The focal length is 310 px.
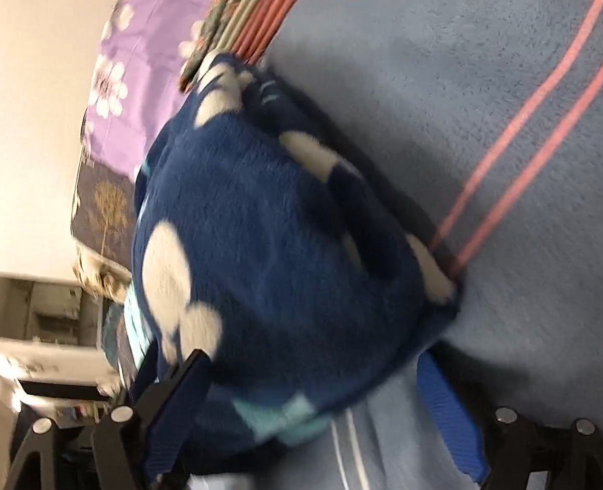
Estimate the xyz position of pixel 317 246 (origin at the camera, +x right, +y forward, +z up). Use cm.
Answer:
(0.5, 9.2, 0.0)

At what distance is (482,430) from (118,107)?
4.203 ft

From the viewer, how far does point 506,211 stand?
0.228 feet

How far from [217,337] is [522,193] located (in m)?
0.117

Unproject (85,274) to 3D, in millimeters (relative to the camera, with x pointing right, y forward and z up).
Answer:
(-1176, 1370, -130)

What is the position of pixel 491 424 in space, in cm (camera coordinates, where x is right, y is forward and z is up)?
(4.9, 5.8, -4.5)

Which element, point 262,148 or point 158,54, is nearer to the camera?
point 262,148

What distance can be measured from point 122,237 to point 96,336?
101.70 inches

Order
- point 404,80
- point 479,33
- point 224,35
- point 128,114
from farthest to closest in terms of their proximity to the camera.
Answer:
point 128,114
point 224,35
point 404,80
point 479,33

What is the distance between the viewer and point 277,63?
202mm

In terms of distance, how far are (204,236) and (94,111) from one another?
1281 millimetres

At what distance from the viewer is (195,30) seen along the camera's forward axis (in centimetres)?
76.2

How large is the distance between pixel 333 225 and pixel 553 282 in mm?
68

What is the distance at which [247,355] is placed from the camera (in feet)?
0.365

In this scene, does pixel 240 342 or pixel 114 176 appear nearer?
pixel 240 342

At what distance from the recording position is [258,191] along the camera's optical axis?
108 mm

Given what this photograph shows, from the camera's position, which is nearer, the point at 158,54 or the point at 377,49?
the point at 377,49

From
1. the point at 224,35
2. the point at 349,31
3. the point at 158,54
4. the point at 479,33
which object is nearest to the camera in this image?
the point at 479,33

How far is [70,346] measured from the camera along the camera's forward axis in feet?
8.140

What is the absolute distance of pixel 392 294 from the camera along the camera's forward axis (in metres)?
0.086

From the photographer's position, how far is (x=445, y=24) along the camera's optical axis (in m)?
0.078

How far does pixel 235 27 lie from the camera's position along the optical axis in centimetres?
26.4

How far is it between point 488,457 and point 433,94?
105 mm
